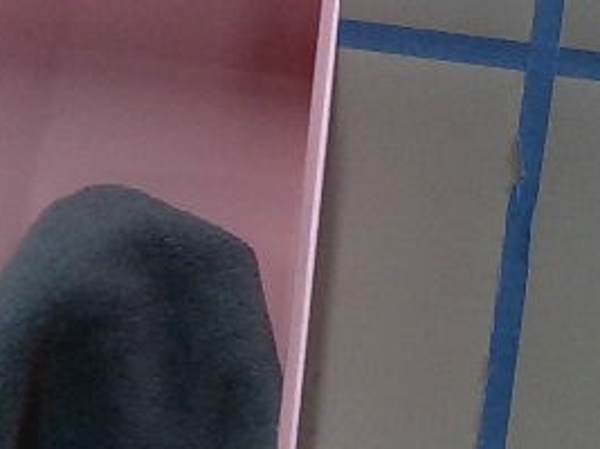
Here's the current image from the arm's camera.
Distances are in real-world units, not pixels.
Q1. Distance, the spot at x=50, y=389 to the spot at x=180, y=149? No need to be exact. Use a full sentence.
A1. The estimated distance from the spot at x=180, y=149 to the spot at x=50, y=389 is 0.09 meters.

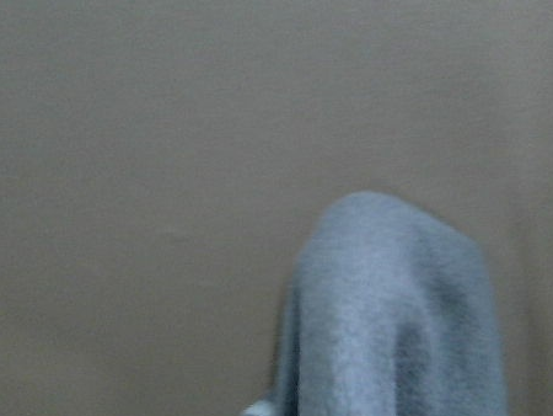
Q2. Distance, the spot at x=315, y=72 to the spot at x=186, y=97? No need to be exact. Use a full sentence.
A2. The estimated distance from the spot at x=186, y=97 to the spot at x=315, y=72 is 0.05 meters.

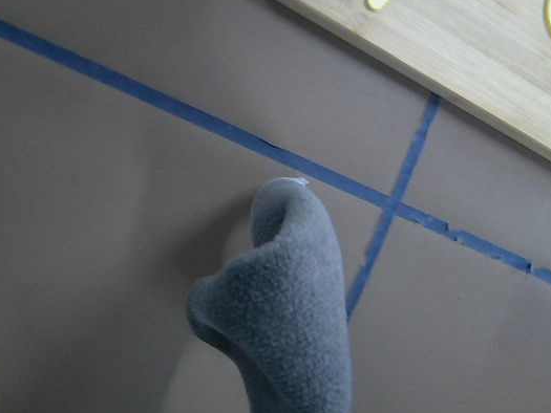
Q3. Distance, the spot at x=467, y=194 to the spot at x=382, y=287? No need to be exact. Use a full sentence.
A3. The estimated distance from the spot at x=382, y=287 to the spot at x=467, y=194 is 0.09 meters.

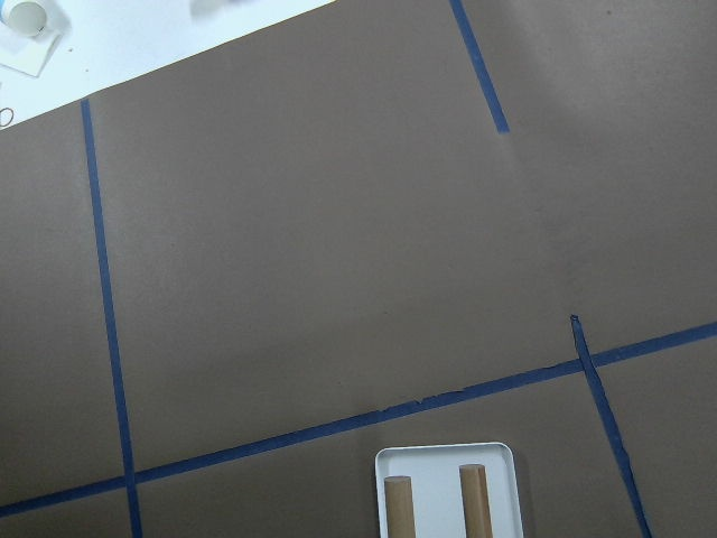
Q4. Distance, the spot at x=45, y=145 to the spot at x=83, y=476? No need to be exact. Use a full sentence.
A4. The estimated distance from the spot at x=83, y=476 to the spot at x=45, y=145 is 0.35 meters.

